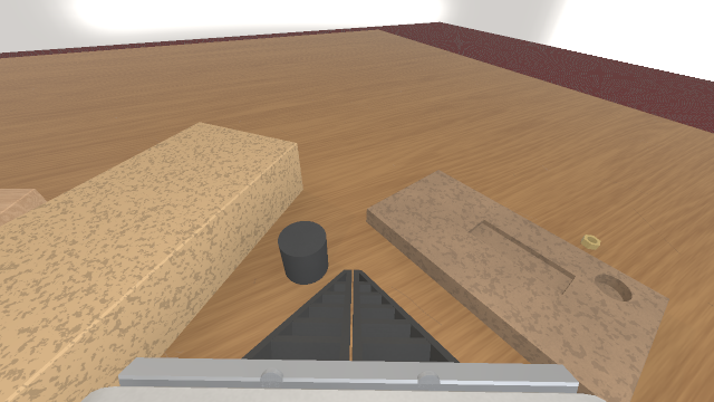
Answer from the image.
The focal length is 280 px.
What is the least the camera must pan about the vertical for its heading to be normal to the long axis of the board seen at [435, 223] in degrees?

approximately 51°

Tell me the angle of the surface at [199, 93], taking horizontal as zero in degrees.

approximately 0°

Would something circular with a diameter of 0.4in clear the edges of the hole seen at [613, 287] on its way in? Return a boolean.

true

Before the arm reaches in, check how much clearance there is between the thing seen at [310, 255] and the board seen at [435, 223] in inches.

approximately 1.7in

